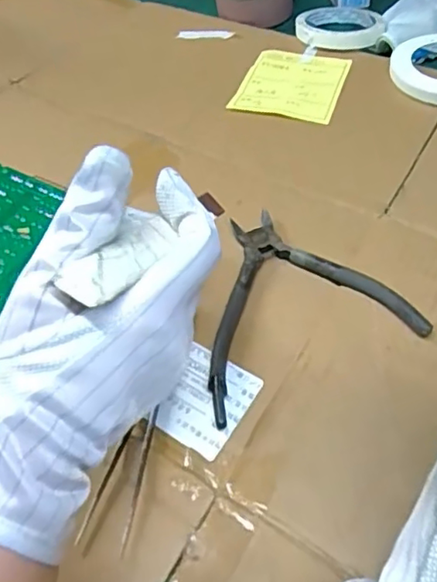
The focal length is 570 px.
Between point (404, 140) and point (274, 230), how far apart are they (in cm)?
14.6

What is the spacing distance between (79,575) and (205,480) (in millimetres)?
66

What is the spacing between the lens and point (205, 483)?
1.066 feet

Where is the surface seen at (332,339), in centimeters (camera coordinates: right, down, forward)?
(7.1, 2.7, 35.9)

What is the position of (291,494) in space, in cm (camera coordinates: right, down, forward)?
(3.9, 9.6, 31.3)

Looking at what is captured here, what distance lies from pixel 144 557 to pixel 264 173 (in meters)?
0.266

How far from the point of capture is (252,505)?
0.312 meters

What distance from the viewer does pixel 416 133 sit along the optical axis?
45.1cm

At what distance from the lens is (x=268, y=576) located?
0.295 meters

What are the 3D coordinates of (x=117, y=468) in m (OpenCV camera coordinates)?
(-0.048, 0.086, 0.335)

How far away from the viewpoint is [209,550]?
0.305 m

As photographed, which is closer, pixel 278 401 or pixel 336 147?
pixel 278 401

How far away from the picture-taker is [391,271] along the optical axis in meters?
0.379

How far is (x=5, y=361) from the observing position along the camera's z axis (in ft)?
0.781

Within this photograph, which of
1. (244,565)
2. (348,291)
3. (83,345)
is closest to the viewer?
(83,345)

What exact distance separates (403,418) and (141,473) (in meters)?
0.140

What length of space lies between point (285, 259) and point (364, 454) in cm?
13.3

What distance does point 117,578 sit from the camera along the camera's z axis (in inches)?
12.12

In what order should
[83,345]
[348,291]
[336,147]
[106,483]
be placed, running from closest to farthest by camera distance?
[83,345] < [106,483] < [348,291] < [336,147]

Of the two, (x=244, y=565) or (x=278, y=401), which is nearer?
(x=244, y=565)

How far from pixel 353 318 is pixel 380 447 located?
7.7 cm

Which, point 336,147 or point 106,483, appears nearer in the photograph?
point 106,483

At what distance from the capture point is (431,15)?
0.534 meters
